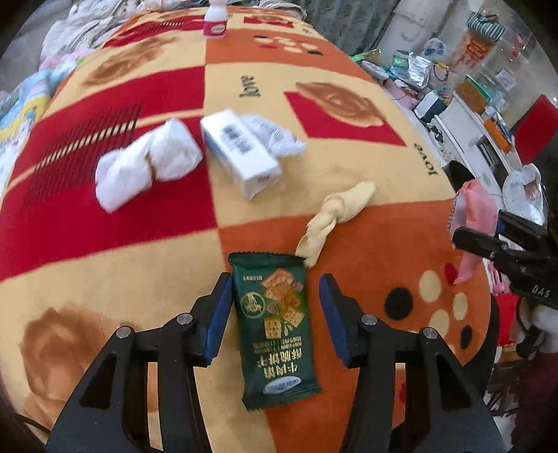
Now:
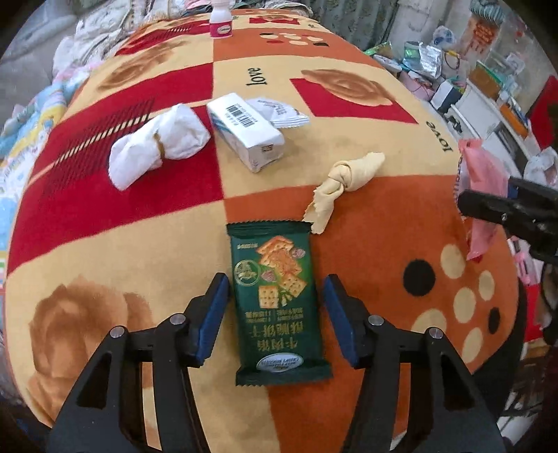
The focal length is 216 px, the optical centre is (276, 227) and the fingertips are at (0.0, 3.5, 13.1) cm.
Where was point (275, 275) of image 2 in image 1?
[278, 308]
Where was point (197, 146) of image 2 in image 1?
[189, 166]
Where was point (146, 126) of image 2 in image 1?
[138, 144]
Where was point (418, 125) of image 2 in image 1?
[406, 148]
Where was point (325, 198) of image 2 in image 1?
[318, 234]
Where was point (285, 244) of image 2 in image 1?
[286, 278]
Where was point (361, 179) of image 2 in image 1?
[353, 211]
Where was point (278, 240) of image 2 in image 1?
[280, 273]
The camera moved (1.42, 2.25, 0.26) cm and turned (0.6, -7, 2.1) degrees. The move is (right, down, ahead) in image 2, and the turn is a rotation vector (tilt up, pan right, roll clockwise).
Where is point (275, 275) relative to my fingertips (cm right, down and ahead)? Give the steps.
Match in image 1: (278, 308)
Lens distortion: too large to triangulate
Depth by eye: about 11.2 cm
Right of the camera = (x - centre x) * depth / focal length = (275 - 276) * 11.2 / 216 = -0.1 cm
Down from the camera = (y - centre y) * depth / focal length = (275 - 227) * 11.2 / 216 = 2.5 cm
From the fingertips = (right, down, depth) - fingertips = (-0.1, 2.5, 11.2) - (0.0, 3.5, 13.1) = (-0.1, -1.0, -1.9) cm
Between the fingers? maybe
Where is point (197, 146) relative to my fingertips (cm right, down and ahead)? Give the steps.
Match in image 1: (189, 166)
Lens distortion: too large to triangulate
Depth by eye: about 15.5 cm
Right of the camera: about -6.3 cm
Down from the camera: about -6.5 cm
From the fingertips = (right, down, depth) - fingertips = (-6.3, -6.5, 15.5) - (0.0, 3.5, 13.1) = (-6.3, -10.0, 2.4) cm
Between the fingers? no
